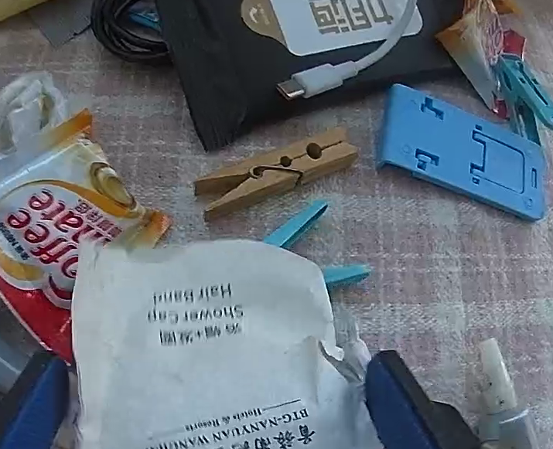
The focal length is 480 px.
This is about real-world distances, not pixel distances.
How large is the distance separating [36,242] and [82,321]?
0.120 feet

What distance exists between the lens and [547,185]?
0.189 meters

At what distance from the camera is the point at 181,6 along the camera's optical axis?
0.520 ft

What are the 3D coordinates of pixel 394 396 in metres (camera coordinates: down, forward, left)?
(0.036, 0.094, -0.026)

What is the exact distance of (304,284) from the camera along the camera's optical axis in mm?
119

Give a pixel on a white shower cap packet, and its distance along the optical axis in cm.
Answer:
(218,415), 9.9 cm

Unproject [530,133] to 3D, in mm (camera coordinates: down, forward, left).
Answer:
(-41, 193, -117)

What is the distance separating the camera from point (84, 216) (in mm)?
132

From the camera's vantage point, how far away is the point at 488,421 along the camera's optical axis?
0.138m

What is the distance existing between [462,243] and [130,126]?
5.18 inches

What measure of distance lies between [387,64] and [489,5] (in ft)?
0.226

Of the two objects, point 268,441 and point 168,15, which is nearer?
point 268,441

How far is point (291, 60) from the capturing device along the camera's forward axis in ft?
0.554

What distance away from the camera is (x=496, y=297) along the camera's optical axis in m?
0.164

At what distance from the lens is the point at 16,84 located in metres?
0.134

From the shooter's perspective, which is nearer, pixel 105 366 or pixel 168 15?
pixel 105 366

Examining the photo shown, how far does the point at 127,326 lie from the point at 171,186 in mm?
68

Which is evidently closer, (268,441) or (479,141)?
(268,441)
